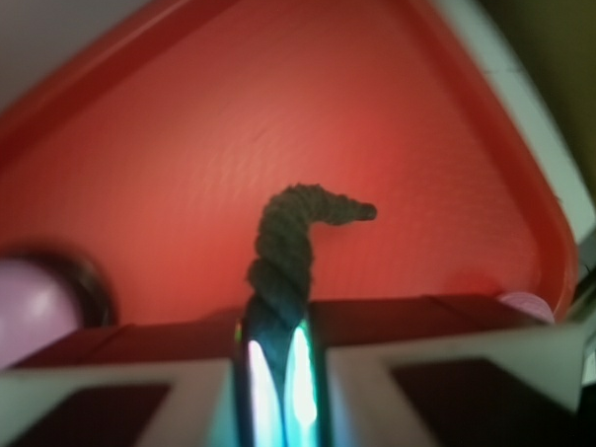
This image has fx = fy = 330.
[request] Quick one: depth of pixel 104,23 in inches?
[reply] 7.3 in
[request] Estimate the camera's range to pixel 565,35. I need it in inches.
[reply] 7.2 in
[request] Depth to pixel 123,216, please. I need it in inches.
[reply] 7.5 in
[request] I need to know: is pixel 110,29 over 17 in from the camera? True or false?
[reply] false
